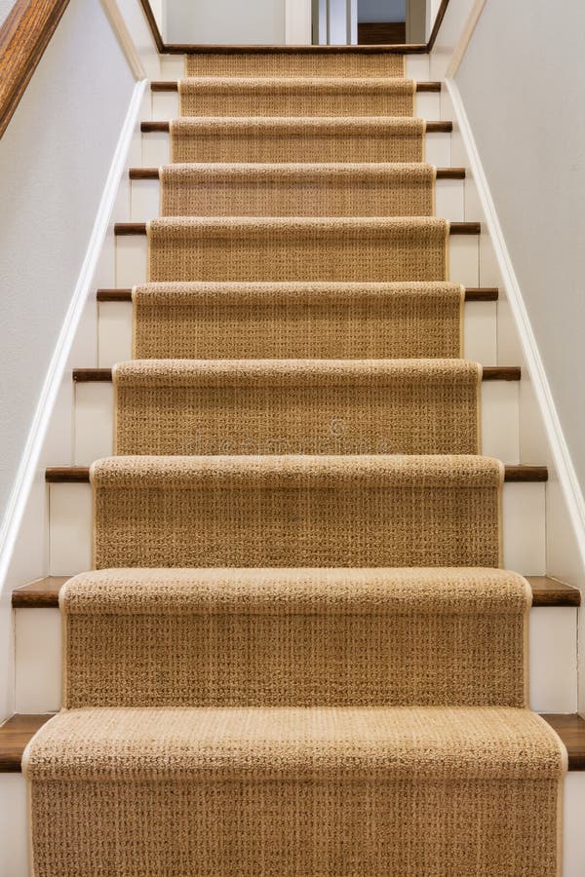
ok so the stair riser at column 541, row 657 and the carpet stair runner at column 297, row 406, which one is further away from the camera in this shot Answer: The carpet stair runner
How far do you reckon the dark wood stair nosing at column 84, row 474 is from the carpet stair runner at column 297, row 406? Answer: 0.46 meters
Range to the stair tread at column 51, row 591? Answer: 1.98 meters
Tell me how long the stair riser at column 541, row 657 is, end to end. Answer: 0.95 meters
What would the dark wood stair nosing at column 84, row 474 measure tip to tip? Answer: 0.92 meters
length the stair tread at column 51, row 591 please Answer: 0.96 meters
